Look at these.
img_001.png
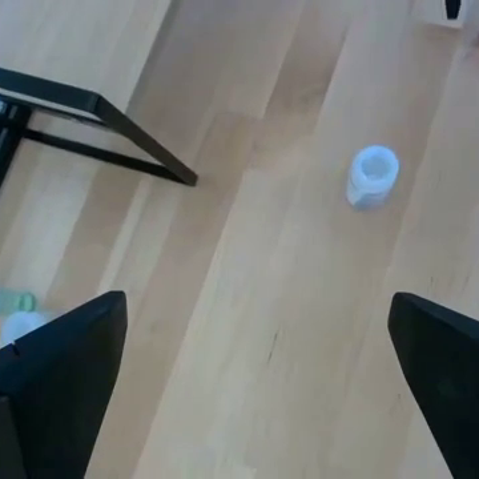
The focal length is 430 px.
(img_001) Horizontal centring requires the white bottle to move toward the left.
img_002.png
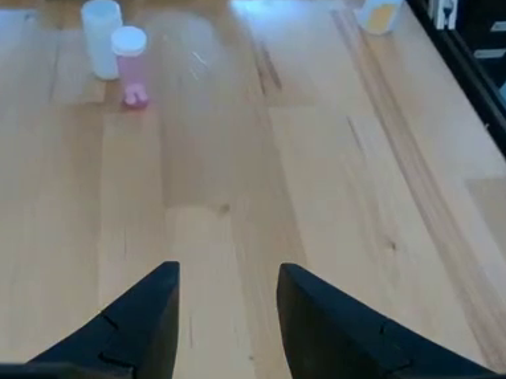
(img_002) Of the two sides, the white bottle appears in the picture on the left.
